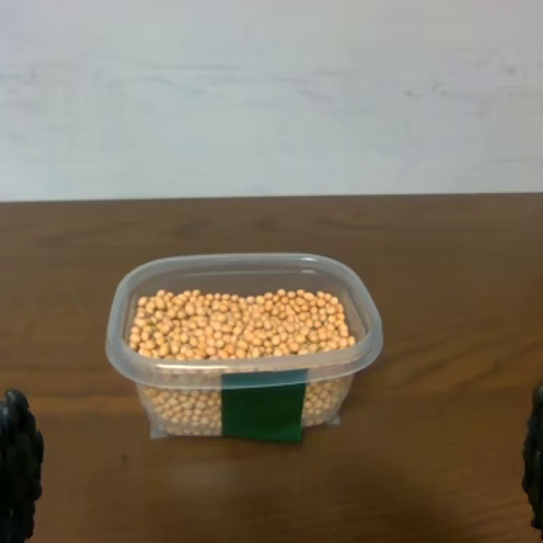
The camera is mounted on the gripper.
The axial distance from the jaws to the beans is 0.197 metres.
Measured sideways from the fingers, the position of the beans is 0.021 metres to the left.
